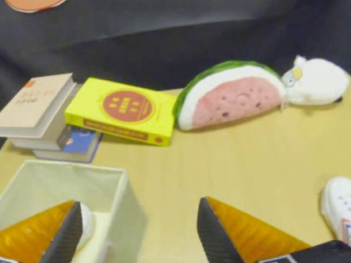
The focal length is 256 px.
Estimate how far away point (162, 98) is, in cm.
68.6
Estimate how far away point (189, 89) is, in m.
0.62
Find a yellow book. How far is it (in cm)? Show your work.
Position in the image: (124, 111)
Edges: (73, 99), (173, 122)
Size in the image = sqrt((173 - 73)**2 + (122 - 99)**2) = 103 px
Physical size ~ 26.1 cm
Distance from the camera = focal length * physical size / size in the image = 256 * 26.1 / 103 = 64.9 cm
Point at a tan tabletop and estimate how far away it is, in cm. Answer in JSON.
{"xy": [262, 165], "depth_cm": 49.2}
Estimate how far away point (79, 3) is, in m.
0.78
